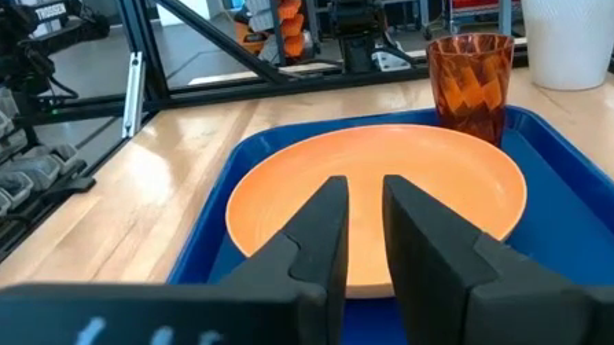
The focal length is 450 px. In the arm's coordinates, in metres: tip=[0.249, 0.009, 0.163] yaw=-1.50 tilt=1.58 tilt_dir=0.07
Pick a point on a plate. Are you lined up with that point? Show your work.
Plate: pixel (463, 171)
Where the gripper would land if lowered vertically: below the picture
Gap right in the picture ≈ 0.101 m
Gap up in the picture ≈ 0.270 m
Picture right, in the arm's axes = (cos(yaw), sin(yaw)) = (cos(-1.50), sin(-1.50)) = (0.071, -0.997)
Picture up, in the arm's axes = (-sin(yaw), cos(yaw)) = (0.997, 0.071)
Move = gap right × picture right + gap up × picture up = 0.101 × (0.071, -0.997) + 0.270 × (0.997, 0.071) = (0.276, -0.082) m
Goal = tip + move = (0.249, 0.009) + (0.276, -0.082) = (0.525, -0.073) m
Length of the move = √(0.276² + (-0.082)²) = 0.288 m
Lined up (within 0.02 m)? 0.288 ≥ 0.02, so no
